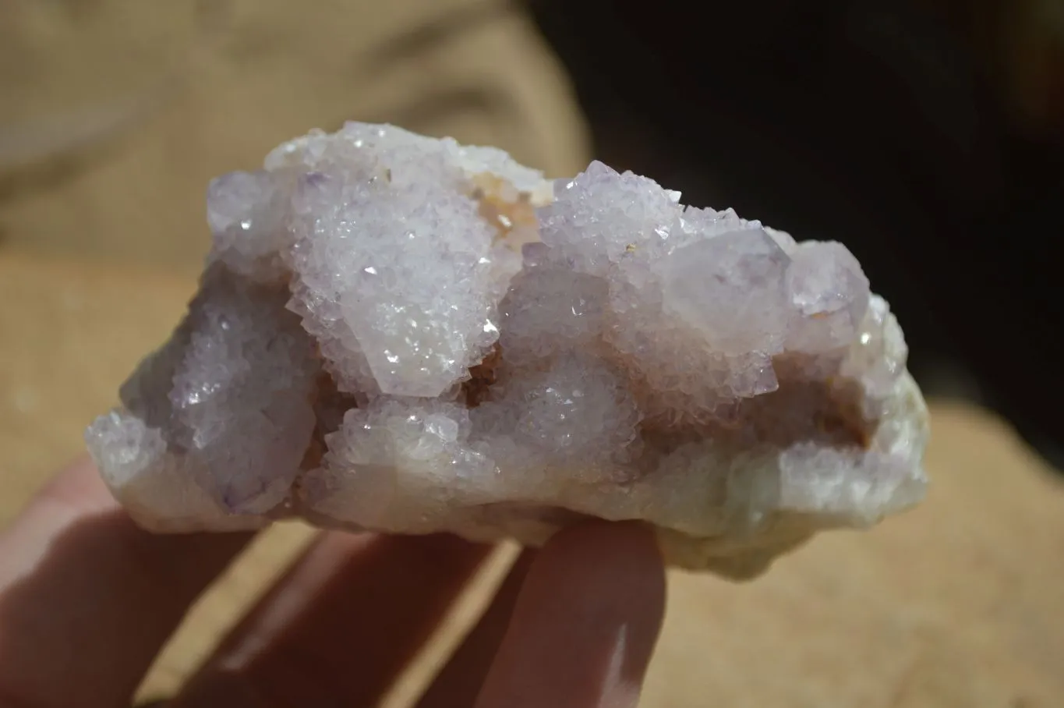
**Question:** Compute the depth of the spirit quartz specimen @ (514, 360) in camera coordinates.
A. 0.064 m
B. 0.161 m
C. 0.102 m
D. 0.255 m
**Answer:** B

